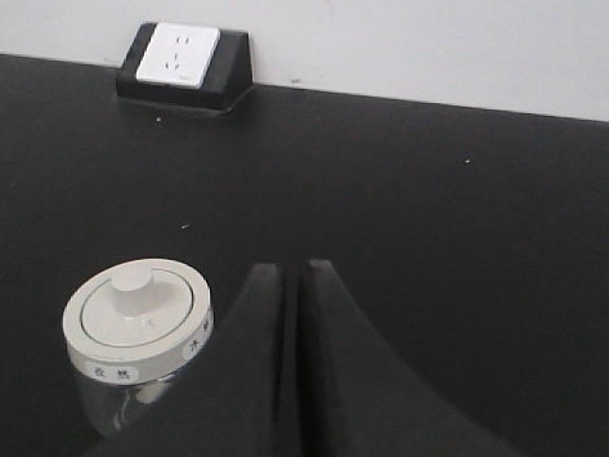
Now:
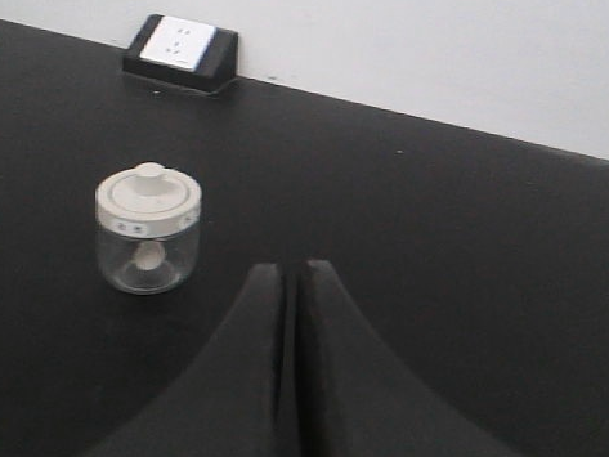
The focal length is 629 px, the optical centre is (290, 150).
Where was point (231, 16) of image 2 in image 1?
[239, 15]
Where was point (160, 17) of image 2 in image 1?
[153, 25]
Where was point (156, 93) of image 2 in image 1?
[157, 121]
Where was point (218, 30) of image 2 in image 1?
[223, 33]
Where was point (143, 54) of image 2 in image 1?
[138, 74]
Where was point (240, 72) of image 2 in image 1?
[256, 79]
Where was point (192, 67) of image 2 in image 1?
[197, 83]
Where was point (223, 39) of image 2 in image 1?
[230, 43]
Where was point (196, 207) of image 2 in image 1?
[205, 323]
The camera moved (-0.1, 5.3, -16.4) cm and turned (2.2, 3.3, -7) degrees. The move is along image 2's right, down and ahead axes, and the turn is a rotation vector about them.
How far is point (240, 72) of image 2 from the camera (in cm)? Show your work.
Match in image 1: (256, 79)
Lens distortion: small
With the camera's turn undone = (256, 79) rotated by (-2.2, -3.3, 7) degrees = (227, 97)
Parallax in y = 97 - 72 = 25 px
Pixels from centre = 97 - 150 = -53 px
Depth = (focal length × move down - pixels from centre × move ahead) / parallax = (629 × 5.3 - (-53) × (-16.4)) / 25 = (3333.7 - 869.2) / 25 = 2464.5 / 25 = 98.6 cm
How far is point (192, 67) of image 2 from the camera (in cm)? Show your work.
Match in image 1: (197, 83)
Lens distortion: small
With the camera's turn undone = (197, 83) rotated by (-2.2, -3.3, 7) degrees = (168, 94)
Parallax in y = 94 - 67 = 27 px
Pixels from centre = 94 - 150 = -56 px
Depth = (focal length × move down - pixels from centre × move ahead) / parallax = (629 × 5.3 - (-56) × (-16.4)) / 27 = (3333.7 - 918.4) / 27 = 2415.3 / 27 = 89.5 cm
